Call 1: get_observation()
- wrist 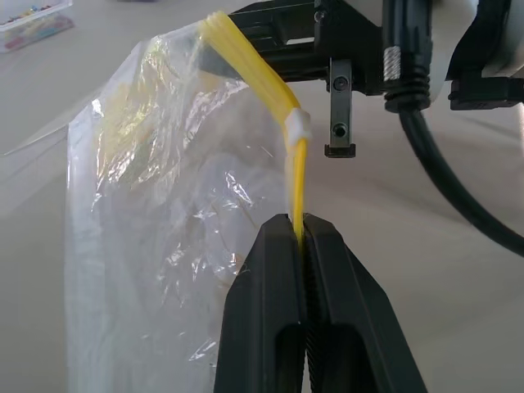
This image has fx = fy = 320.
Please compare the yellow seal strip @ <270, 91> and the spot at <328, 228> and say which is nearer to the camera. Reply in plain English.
The spot at <328, 228> is nearer the lens.

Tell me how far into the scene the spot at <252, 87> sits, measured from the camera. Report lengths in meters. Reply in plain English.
It's about 0.108 m away.

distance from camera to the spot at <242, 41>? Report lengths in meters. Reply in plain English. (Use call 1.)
0.106 m or so.

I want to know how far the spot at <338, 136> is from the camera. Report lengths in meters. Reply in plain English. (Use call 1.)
Roughly 0.128 m from the viewpoint.

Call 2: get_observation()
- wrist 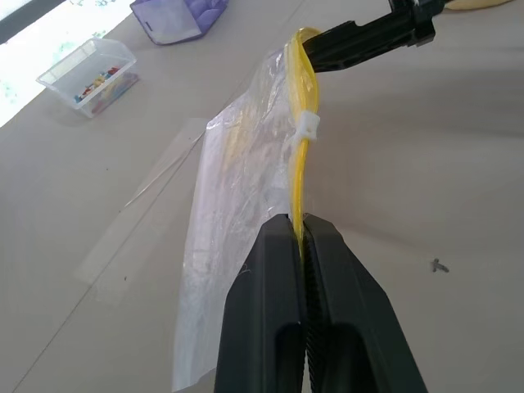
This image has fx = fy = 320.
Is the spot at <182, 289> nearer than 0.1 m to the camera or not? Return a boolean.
False

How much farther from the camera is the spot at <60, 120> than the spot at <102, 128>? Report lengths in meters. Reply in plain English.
by 0.059 m

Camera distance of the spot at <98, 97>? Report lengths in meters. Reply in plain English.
Roughly 0.405 m.

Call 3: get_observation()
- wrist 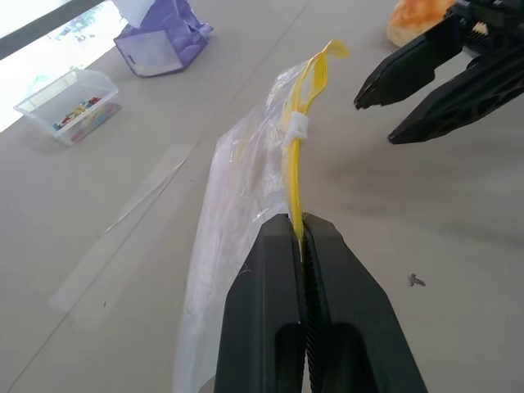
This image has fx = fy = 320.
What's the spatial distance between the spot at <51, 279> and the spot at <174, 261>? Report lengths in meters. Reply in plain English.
About 0.108 m, straight-line.

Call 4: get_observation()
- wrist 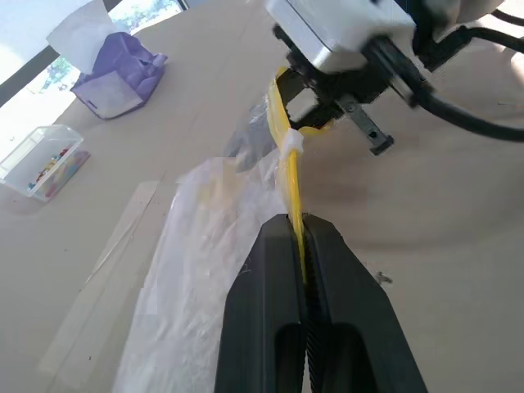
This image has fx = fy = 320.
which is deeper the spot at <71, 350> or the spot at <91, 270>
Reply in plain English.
The spot at <91, 270> is the more distant one.

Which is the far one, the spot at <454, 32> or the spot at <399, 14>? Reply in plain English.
Looks like the spot at <454, 32>.

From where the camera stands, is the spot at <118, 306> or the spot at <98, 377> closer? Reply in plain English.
That would be the spot at <98, 377>.

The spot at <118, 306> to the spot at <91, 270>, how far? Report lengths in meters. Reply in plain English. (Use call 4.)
Best guess: 0.062 m.

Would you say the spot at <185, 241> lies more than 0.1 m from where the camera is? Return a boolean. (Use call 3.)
True

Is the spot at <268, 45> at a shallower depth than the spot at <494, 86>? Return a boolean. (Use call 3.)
False

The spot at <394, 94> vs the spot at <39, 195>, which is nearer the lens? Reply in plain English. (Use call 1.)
That's the spot at <394, 94>.

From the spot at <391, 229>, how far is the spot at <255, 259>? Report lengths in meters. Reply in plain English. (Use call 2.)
Just about 0.117 m.

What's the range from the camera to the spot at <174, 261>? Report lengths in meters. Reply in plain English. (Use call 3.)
Maybe 0.221 m.

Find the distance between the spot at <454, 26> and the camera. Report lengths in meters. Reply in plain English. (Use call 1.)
Roughly 0.102 m from the viewpoint.

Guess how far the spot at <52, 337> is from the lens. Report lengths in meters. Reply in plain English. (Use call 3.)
0.211 m.

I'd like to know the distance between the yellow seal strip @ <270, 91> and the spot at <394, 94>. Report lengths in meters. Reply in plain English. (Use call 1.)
I get 0.037 m.

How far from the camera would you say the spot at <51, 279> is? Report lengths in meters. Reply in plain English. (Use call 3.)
Looks like 0.248 m.

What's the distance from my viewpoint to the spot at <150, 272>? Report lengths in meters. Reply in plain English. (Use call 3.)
Around 0.222 m.

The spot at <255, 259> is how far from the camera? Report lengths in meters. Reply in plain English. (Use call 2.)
Looks like 0.073 m.

